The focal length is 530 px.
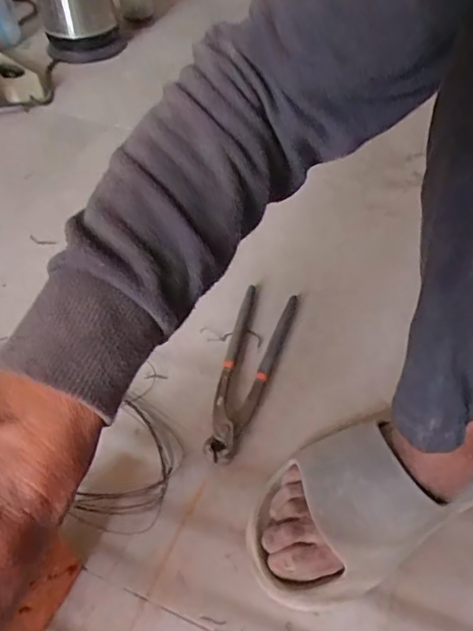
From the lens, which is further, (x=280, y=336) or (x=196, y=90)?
(x=280, y=336)

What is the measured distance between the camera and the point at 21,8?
1.243m

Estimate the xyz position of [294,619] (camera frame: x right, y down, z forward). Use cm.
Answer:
(4.5, 23.6, 40.3)

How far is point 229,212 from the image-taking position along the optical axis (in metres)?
0.261

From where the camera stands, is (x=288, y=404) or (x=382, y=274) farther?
(x=382, y=274)

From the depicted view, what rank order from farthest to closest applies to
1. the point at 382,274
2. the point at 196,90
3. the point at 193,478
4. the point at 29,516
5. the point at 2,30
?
1. the point at 2,30
2. the point at 382,274
3. the point at 193,478
4. the point at 196,90
5. the point at 29,516

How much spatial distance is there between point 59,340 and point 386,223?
1.906 feet

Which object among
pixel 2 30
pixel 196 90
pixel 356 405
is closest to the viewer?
pixel 196 90

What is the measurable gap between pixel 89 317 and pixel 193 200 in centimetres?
7.5

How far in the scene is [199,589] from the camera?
0.424 metres

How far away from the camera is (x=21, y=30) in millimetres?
1146

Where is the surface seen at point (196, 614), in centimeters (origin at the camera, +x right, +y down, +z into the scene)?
(-3.1, 23.5, 41.1)

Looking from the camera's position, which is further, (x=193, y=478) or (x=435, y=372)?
(x=193, y=478)

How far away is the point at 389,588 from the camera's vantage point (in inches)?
16.47

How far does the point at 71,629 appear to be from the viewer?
1.331 ft

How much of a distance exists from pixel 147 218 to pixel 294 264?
1.373 feet

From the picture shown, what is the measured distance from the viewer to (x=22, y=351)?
0.224m

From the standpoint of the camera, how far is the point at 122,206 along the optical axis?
250mm

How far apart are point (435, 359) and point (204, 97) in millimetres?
172

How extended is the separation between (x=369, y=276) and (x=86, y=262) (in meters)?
0.474

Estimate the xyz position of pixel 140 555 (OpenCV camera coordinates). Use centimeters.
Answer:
(-7.9, 19.8, 43.6)

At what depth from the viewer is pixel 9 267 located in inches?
25.31

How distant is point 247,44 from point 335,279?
0.415m
